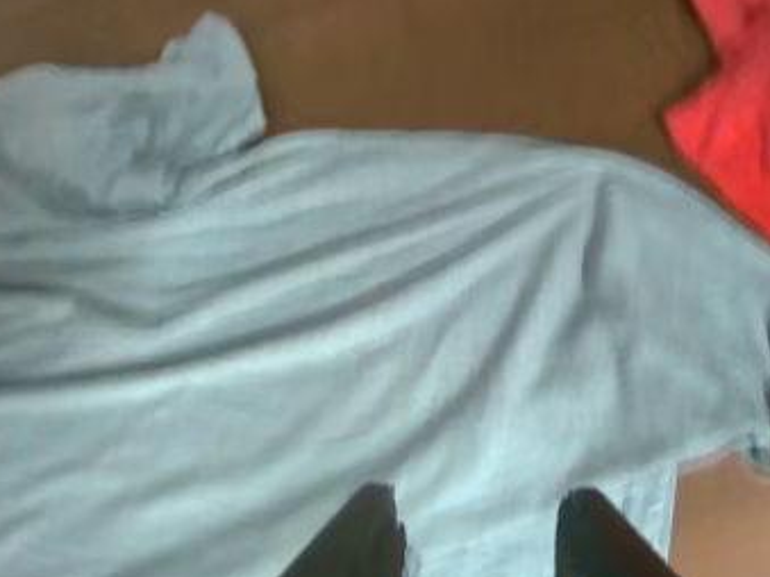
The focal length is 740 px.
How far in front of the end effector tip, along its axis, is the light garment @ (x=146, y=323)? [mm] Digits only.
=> 319
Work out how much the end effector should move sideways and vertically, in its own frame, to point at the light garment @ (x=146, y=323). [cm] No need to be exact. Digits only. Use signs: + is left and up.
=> (+20, -16)
